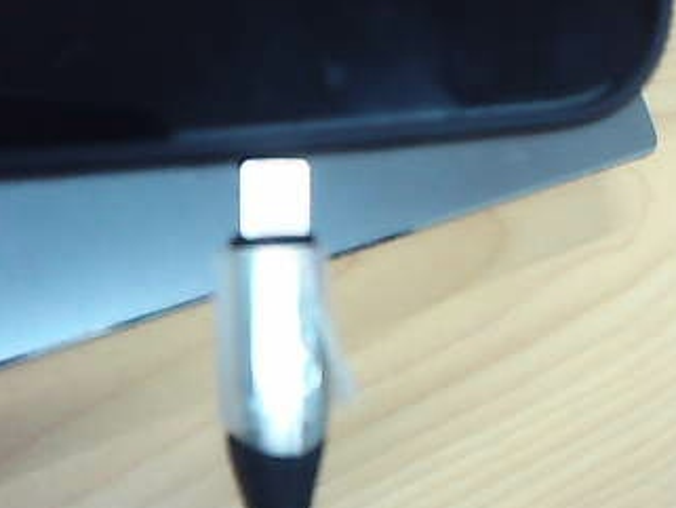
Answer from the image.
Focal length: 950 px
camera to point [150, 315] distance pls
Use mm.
Somewhere near 161 mm.
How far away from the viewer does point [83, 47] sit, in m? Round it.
I'd estimate 0.07 m.
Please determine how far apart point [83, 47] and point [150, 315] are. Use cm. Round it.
The distance is about 9 cm.
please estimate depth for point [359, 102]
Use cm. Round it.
That's 8 cm.
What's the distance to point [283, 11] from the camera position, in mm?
Maybe 78 mm.
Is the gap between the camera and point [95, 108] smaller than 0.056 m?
no
